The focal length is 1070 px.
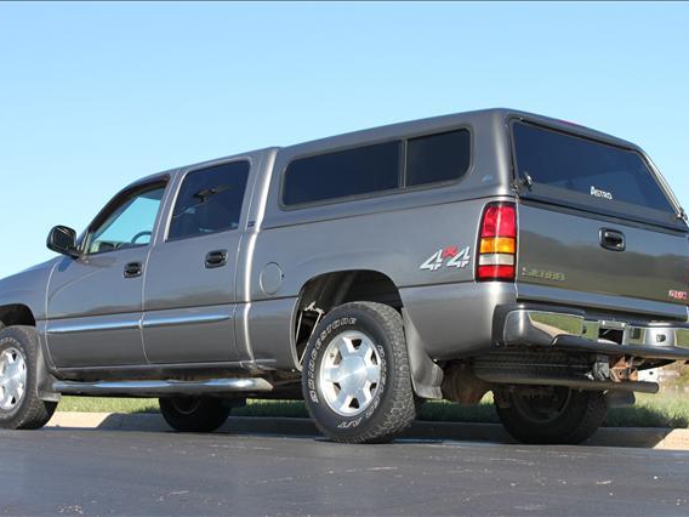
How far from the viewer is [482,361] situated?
22.6 feet

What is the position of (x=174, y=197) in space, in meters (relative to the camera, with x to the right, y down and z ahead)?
(-1.40, -0.50, 8.79)

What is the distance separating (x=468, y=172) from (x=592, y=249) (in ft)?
3.04

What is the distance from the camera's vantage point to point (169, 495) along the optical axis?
481cm

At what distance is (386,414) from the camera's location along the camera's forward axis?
21.8ft

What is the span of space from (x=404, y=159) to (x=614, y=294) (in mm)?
1616

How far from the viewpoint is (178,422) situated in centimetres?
1028

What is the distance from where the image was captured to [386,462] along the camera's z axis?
5.60 m

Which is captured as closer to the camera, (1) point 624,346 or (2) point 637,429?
(1) point 624,346

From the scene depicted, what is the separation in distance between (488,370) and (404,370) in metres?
0.56

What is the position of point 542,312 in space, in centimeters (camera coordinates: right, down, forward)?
(117, 32, 636)

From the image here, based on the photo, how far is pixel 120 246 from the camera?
9.14m

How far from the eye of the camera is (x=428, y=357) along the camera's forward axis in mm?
6806

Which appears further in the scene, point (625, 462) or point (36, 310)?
point (36, 310)

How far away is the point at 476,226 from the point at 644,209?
1.57 metres

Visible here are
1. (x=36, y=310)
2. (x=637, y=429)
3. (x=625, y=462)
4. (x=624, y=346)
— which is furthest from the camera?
(x=36, y=310)

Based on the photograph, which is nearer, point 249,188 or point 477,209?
point 477,209

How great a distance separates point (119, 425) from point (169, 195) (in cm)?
414

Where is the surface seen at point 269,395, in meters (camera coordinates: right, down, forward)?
(-0.59, 1.07, 8.43)

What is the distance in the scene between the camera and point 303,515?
4151 millimetres

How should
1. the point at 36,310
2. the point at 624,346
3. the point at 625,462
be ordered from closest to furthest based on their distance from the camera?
the point at 625,462 < the point at 624,346 < the point at 36,310

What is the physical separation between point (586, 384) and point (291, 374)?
216 cm

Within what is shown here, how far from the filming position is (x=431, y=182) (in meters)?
6.91
